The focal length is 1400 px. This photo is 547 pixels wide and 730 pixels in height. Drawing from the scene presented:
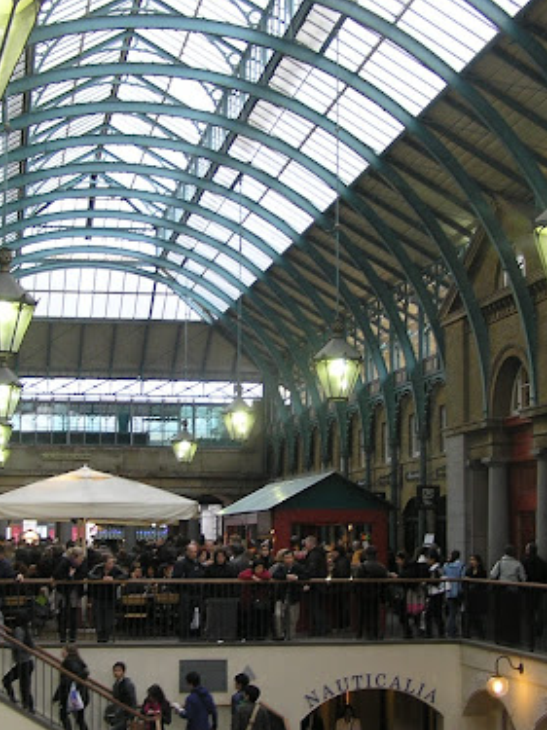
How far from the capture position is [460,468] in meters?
31.9

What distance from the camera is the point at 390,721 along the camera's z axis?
3048 centimetres

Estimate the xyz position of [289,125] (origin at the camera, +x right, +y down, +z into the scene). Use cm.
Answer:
(40, -624, 3665)

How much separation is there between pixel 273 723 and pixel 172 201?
22258 millimetres

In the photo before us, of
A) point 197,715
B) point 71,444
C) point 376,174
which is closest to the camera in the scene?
point 197,715

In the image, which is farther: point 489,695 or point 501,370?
point 501,370

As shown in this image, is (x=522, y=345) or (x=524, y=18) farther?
(x=522, y=345)

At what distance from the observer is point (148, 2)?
34605 millimetres

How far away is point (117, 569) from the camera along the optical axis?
25.5 meters

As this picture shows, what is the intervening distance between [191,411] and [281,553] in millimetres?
38582

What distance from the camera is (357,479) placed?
44056 mm

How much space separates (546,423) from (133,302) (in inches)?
1545

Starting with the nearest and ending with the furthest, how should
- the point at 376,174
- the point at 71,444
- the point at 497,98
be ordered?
the point at 497,98 → the point at 376,174 → the point at 71,444

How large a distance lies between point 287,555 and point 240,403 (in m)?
12.0

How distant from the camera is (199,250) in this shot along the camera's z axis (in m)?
56.4

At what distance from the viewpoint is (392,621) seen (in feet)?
87.4

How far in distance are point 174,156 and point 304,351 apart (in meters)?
8.75

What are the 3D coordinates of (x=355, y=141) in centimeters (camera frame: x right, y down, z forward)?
(181, -496, 3117)

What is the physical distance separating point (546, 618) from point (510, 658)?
4.60 ft

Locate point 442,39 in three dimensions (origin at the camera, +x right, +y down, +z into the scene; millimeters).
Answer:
(3237, -6219, 26998)

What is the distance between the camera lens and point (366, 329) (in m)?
41.2

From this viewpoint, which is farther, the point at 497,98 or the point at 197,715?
the point at 497,98

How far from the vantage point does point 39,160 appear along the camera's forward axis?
46.0m
